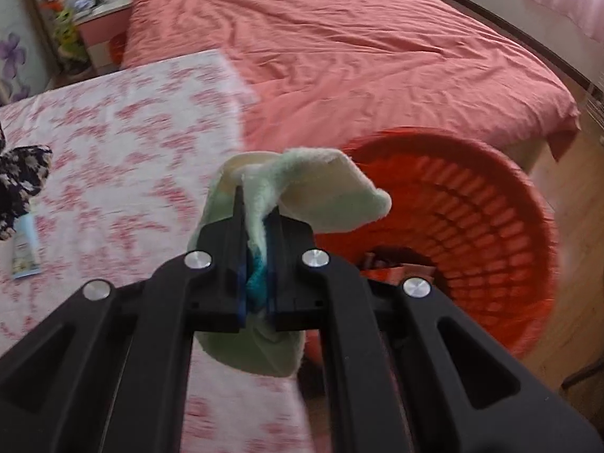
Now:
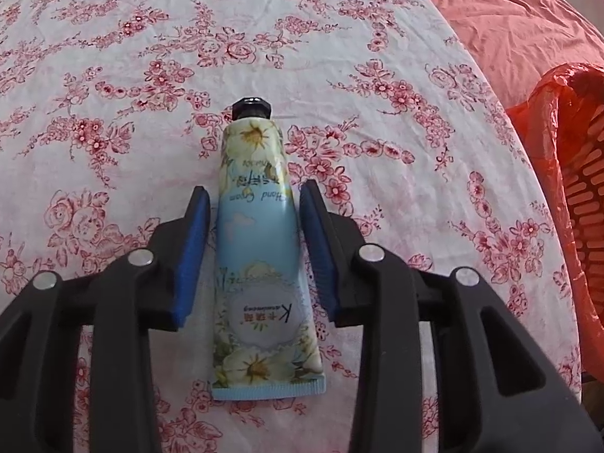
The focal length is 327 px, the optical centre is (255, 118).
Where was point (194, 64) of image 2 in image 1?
[84, 186]
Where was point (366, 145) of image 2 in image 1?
[146, 224]
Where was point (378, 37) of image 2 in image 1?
[178, 159]
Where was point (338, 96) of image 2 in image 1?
[141, 200]
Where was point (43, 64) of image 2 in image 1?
hidden
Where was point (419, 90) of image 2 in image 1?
[187, 191]
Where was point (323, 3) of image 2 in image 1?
[156, 139]
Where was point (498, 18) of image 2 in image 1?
[402, 74]
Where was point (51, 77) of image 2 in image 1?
hidden
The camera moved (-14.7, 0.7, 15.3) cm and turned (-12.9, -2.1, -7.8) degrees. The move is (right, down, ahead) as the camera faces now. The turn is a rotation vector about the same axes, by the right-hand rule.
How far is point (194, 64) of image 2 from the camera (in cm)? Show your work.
In image 1: (84, 186)
Lens distortion: too large to triangulate
Estimated depth ≈ 18.2 cm
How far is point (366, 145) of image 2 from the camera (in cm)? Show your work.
In image 1: (146, 224)
Lens distortion: too large to triangulate
Estimated depth ≈ 14.2 cm
